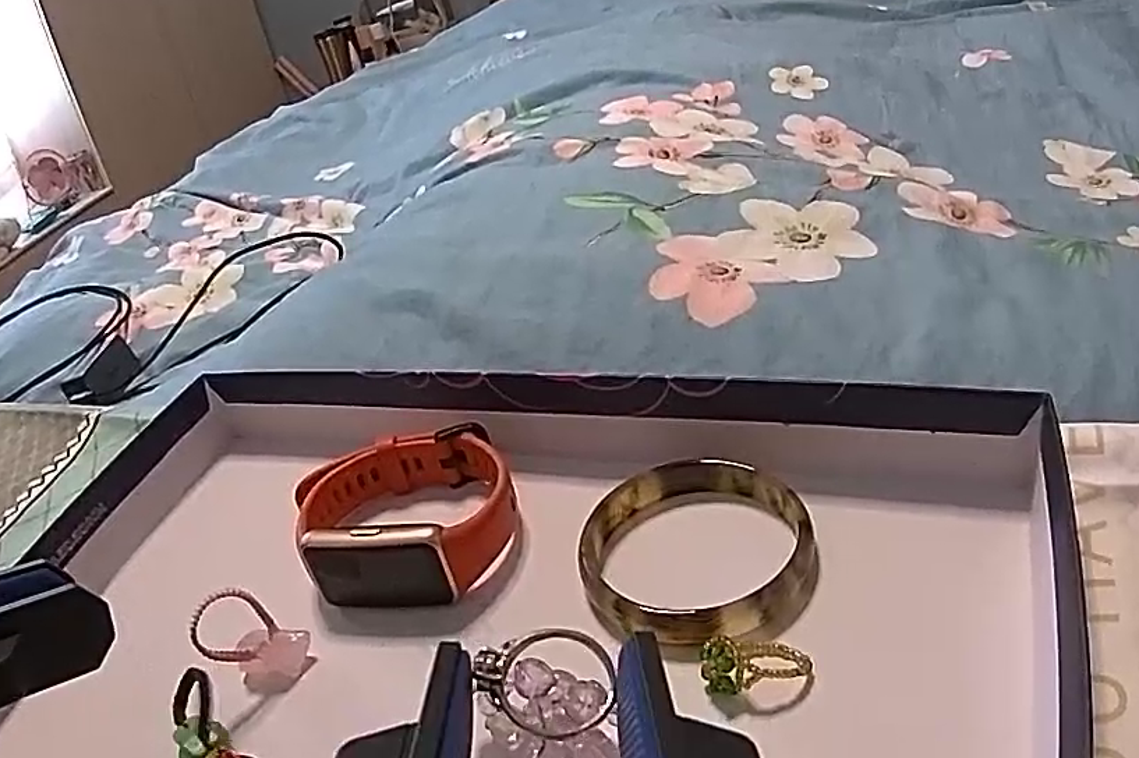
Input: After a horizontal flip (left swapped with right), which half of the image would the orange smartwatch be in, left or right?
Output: Right.
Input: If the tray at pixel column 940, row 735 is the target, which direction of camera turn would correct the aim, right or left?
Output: Right.
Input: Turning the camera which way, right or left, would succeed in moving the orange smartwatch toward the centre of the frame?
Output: Left.
